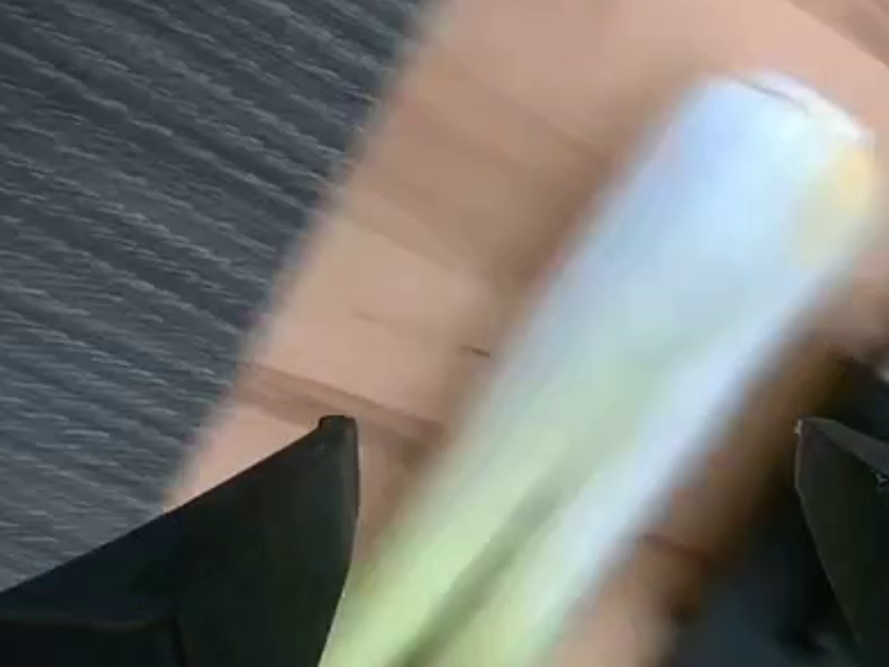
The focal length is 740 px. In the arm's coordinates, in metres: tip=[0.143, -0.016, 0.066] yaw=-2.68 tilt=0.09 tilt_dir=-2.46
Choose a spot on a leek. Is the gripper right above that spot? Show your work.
Leek: pixel (593, 407)
Where the gripper would land: (543, 305)
Gap right in the image ≈ 0.009 m
Gap up in the image ≈ -0.019 m
Image right, in the arm's axes = (cos(yaw), sin(yaw)) = (cos(-2.68), sin(-2.68)) = (-0.895, -0.445)
Image up, in the arm's axes = (-sin(yaw), cos(yaw)) = (0.445, -0.895)
Move = gap right × image right + gap up × image up = 0.009 × (-0.895, -0.445) + (-0.019) × (0.445, -0.895) = (-0.017, 0.013) m
New position = tip + move = (0.143, -0.016) + (-0.017, 0.013) = (0.126, -0.003) m
Length of the move = √((-0.017)² + 0.013²) = 0.021 m
Lined up (within 0.02 m)? 0.021 ≥ 0.02, so no
